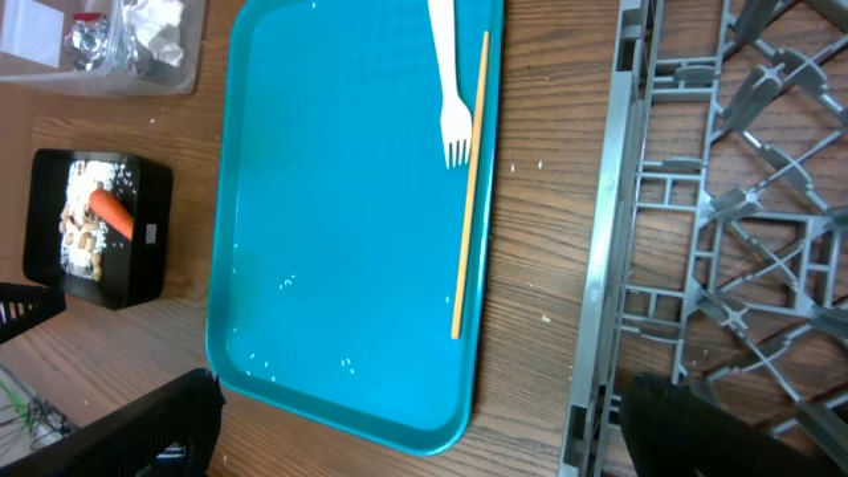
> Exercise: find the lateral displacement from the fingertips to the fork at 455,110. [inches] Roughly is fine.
That's 1 in to the right.
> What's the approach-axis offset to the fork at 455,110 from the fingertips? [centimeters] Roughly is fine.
The fork at 455,110: 28 cm.
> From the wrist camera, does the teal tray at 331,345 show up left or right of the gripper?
It's left for the teal tray at 331,345.
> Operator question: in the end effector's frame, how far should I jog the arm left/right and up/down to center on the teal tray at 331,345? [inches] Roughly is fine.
It's 3 in to the left and 7 in down in the gripper's frame.
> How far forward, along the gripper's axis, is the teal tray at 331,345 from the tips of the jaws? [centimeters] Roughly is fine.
24 cm forward.
